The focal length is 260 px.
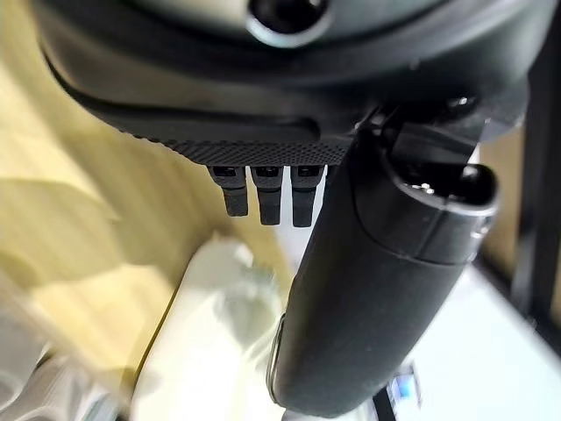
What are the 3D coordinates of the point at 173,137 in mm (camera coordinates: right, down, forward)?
(-29, -20, 64)

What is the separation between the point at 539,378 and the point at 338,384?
0.325m

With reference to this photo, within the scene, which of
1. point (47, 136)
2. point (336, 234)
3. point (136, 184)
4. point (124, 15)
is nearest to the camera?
point (124, 15)

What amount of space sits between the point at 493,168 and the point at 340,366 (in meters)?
0.290

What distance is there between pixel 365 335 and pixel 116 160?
267mm

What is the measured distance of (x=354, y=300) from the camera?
67 mm

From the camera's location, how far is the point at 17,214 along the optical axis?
0.151m

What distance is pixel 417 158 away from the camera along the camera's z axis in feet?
0.177

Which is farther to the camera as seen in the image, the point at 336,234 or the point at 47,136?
the point at 47,136

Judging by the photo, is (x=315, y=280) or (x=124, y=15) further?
(x=315, y=280)

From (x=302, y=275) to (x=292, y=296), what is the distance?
0.011 meters

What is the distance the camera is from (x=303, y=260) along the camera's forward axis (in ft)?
0.260

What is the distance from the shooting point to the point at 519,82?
0.050 meters

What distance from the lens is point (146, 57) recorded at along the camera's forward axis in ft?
0.152

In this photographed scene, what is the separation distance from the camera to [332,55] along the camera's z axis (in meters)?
0.045

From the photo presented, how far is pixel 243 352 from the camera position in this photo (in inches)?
10.48

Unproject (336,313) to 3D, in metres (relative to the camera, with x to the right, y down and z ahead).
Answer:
(0.012, 0.025, 0.071)

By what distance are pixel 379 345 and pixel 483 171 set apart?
0.051 metres

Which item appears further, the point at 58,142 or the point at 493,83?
the point at 58,142

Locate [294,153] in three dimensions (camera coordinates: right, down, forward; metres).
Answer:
(0.001, -0.020, 0.078)

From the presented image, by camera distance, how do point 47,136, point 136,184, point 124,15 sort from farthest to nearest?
1. point 136,184
2. point 47,136
3. point 124,15

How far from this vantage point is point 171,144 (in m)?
0.069

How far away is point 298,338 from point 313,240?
3.2 centimetres
